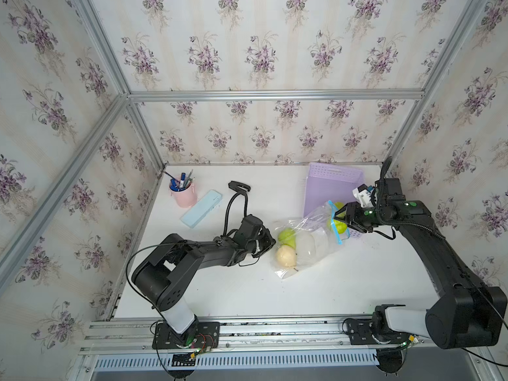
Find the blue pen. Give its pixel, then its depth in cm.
(183, 175), 101.7 cm
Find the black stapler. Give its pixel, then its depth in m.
(234, 186), 1.117 m
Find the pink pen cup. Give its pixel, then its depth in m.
(187, 197), 1.028 m
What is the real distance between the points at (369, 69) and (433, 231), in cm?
69.2
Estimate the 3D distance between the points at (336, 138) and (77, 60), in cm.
102.8
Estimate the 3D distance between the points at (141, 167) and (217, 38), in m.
0.651
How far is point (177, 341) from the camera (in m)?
0.675
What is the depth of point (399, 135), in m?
1.126
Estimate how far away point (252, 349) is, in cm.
72.9
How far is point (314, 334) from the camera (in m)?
0.763
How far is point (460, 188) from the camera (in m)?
0.844
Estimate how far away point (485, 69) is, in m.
0.734
